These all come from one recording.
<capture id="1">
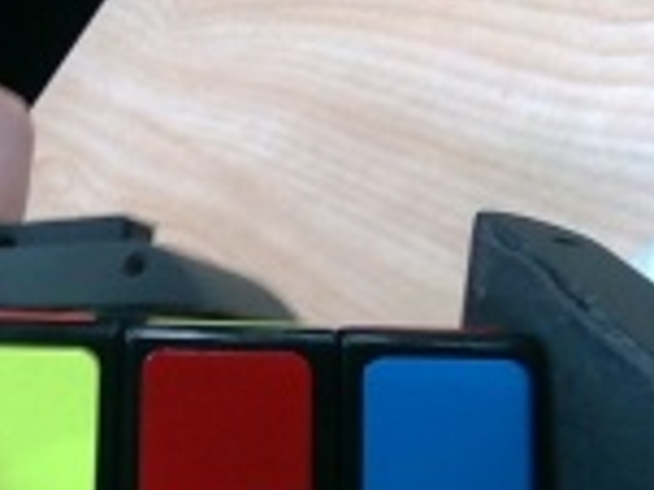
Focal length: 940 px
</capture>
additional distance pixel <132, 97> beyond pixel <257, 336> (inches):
13.3
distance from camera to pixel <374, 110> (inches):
12.2
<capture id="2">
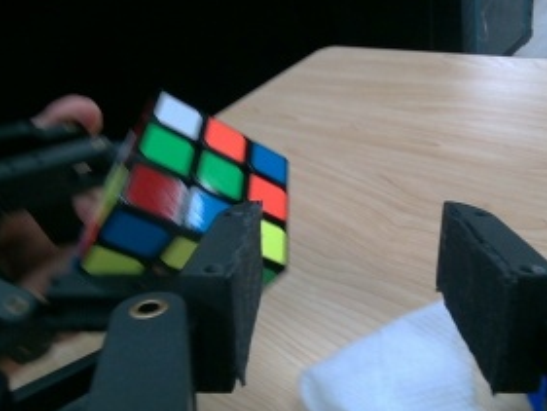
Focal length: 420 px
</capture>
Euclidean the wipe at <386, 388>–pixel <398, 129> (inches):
10.6
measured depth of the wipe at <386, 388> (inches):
8.4
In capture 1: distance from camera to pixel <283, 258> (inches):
12.0
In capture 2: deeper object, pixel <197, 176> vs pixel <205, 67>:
pixel <205, 67>
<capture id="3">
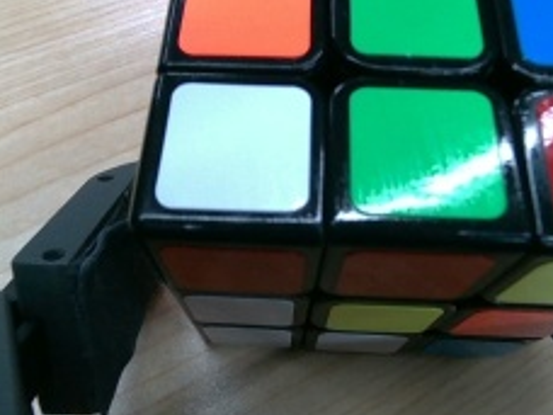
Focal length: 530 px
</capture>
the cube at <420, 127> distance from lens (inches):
2.0
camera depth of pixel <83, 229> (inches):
2.8
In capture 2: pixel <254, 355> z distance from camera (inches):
10.3
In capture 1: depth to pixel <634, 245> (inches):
9.1
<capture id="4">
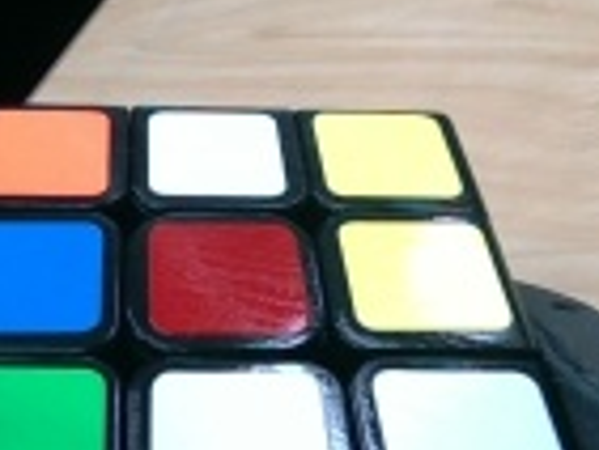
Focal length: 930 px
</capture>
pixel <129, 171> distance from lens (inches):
3.8
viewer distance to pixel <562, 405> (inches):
3.3
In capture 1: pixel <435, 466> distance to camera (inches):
3.4
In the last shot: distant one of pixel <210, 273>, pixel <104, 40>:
pixel <104, 40>
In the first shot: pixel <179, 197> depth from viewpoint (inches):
14.1
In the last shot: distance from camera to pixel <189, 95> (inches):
16.1
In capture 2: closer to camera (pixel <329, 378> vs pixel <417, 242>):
pixel <329, 378>
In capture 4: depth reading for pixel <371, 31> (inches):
14.2
